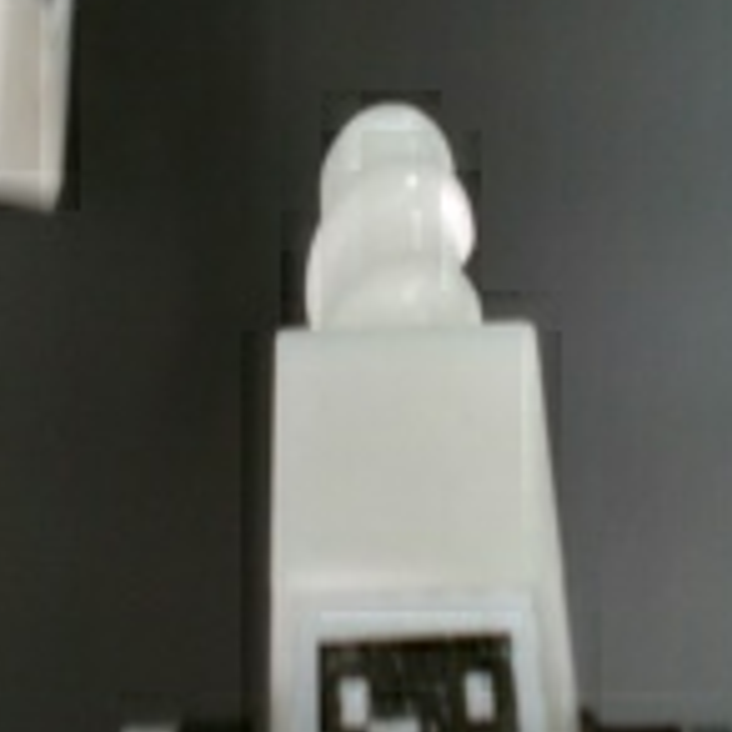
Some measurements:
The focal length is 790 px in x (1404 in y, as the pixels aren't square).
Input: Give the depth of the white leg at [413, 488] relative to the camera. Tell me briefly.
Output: Estimated at 0.084 m.
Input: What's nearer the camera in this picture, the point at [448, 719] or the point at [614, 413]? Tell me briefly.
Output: the point at [448, 719]
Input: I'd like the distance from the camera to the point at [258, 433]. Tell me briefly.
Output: 0.156 m or so.
